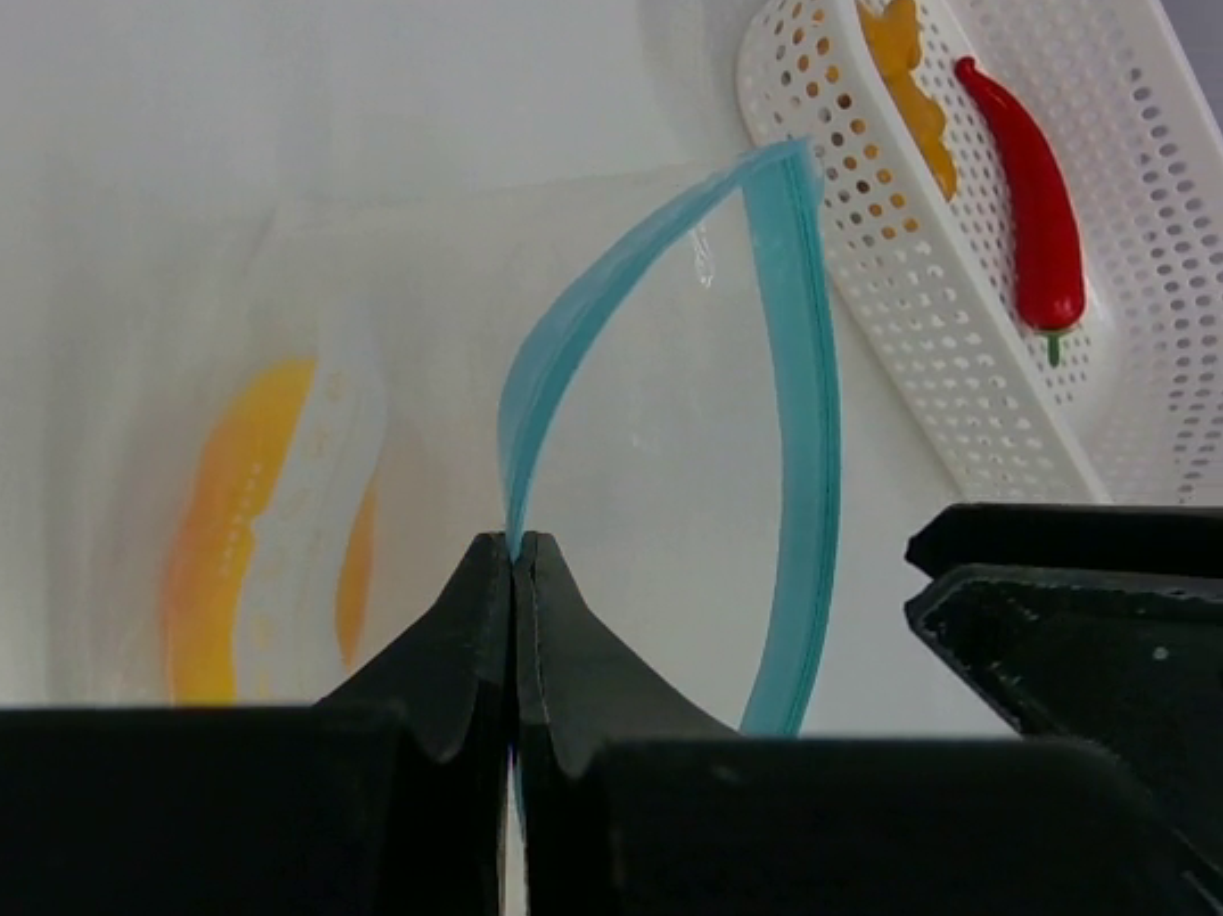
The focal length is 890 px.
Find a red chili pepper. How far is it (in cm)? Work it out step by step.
Position in the image: (1046, 226)
Edges: (1000, 86), (1065, 333)
Apparent size = √((1065 − 1000)² + (333 − 86)²) = 255 px
Real size ≈ 14.4 cm
Depth = focal length × real size / apparent size = 890 × 14.4 / 255 = 50.3 cm
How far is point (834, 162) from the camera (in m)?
0.378
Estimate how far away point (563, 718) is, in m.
0.074
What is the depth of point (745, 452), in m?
0.389
